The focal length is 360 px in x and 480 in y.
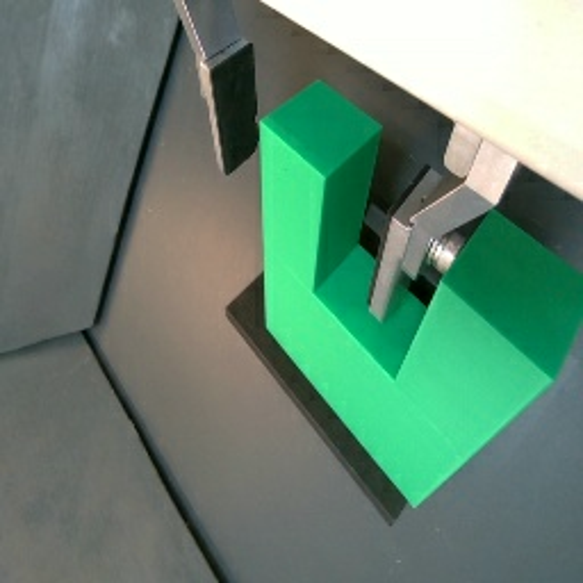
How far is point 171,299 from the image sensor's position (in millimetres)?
286

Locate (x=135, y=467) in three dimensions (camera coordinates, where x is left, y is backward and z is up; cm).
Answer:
(12.6, -29.8, -11.2)

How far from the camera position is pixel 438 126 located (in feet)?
0.58

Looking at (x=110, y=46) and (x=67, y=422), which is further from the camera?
(x=67, y=422)

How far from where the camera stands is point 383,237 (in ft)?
0.40

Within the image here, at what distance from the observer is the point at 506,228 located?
103 mm

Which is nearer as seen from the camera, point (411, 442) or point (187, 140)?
point (411, 442)

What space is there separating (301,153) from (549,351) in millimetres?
79

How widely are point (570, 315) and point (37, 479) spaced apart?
0.36 metres

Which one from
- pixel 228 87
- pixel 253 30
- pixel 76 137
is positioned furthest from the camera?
pixel 76 137

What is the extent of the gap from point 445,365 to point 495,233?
32mm

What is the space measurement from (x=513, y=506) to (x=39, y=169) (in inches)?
14.23

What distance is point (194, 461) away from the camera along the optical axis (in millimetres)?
280

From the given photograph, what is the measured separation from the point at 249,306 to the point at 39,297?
0.23m

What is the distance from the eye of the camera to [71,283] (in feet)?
1.05

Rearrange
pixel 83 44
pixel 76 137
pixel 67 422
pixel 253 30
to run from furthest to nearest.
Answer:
pixel 67 422 → pixel 76 137 → pixel 83 44 → pixel 253 30

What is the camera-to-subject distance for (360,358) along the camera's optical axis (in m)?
0.14

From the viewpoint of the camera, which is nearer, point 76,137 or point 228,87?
point 228,87

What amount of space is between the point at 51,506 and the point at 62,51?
10.48 inches

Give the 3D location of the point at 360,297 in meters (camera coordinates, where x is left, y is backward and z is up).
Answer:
(-0.031, -0.146, -0.002)

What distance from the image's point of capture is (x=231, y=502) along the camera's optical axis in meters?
0.26

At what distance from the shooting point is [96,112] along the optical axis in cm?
27.4

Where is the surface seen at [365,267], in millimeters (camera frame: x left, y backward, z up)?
(-35, -153, 8)
